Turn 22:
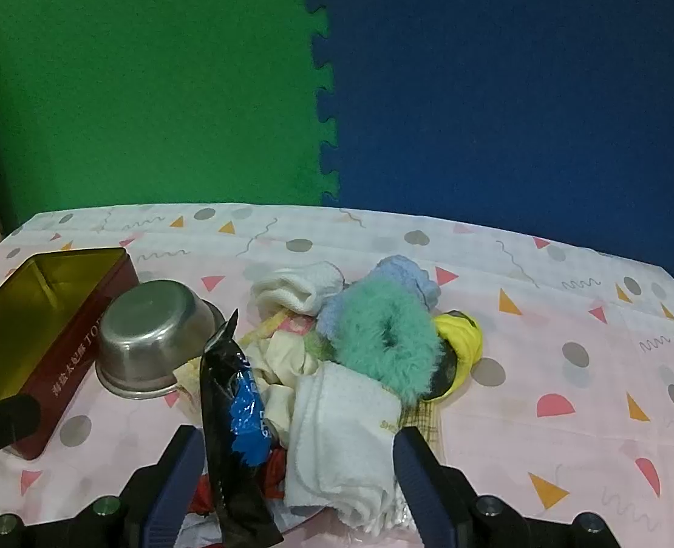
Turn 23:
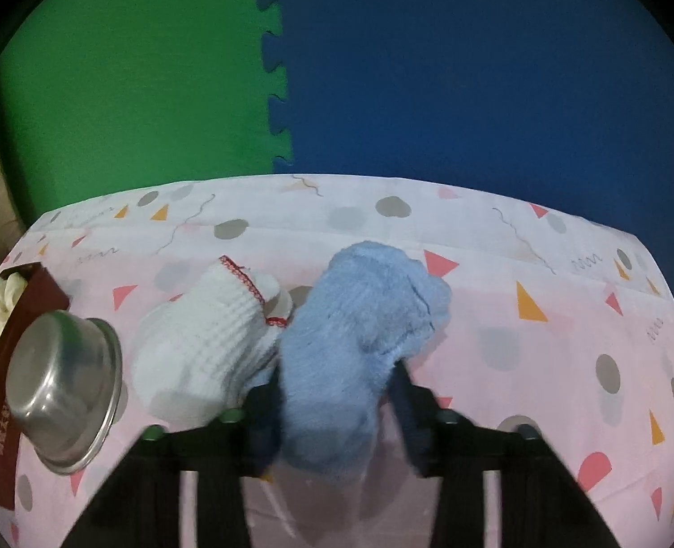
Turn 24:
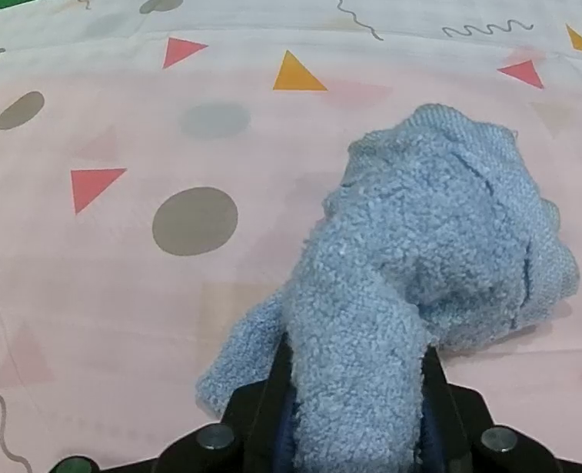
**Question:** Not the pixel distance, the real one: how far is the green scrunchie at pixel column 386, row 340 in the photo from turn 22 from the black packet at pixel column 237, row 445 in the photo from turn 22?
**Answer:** approx 11.6 cm

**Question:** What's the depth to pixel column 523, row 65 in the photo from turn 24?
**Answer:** Pixel column 523, row 65 in the photo from turn 24 sits about 22.5 cm away.

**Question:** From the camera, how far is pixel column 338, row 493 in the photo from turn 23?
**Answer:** Looks like 8.2 cm.

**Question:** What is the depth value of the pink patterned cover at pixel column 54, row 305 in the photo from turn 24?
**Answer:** 14.7 cm from the camera.

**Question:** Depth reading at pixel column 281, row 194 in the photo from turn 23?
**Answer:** That's 23.5 cm.

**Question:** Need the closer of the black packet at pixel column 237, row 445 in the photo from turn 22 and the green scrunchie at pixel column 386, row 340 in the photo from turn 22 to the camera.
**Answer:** The black packet is nearer the lens.

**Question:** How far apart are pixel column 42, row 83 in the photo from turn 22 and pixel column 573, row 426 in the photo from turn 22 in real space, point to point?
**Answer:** Close to 89.7 cm.

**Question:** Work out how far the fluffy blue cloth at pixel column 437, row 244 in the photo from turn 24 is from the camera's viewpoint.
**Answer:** Looks like 9.8 cm.

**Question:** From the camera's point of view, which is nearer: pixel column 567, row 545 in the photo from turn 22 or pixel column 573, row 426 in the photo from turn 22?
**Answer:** That's pixel column 567, row 545 in the photo from turn 22.

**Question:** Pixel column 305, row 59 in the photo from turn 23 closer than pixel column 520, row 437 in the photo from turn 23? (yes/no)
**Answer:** No

